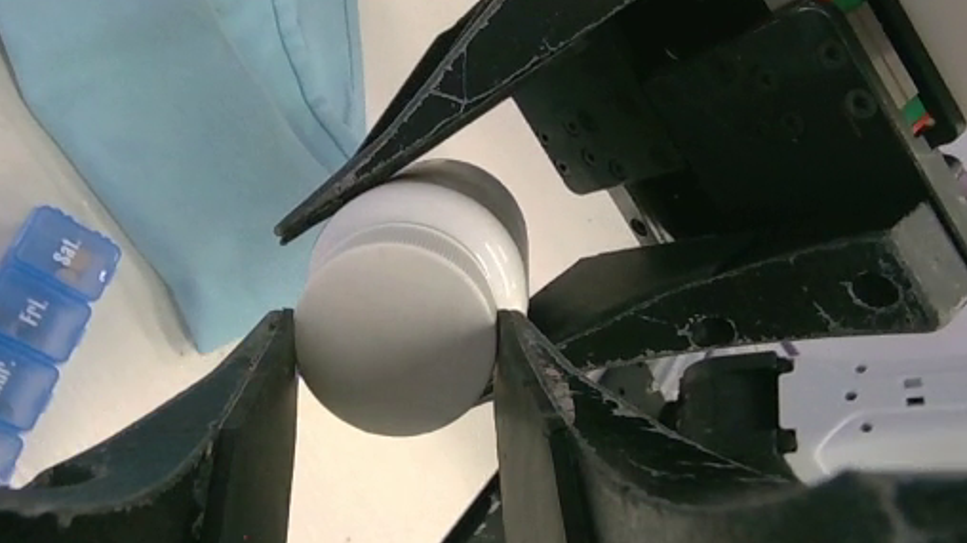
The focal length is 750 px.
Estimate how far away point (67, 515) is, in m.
0.04
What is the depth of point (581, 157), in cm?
20.2
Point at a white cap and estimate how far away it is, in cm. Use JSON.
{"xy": [419, 267], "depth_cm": 13.2}
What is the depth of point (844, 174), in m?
0.14
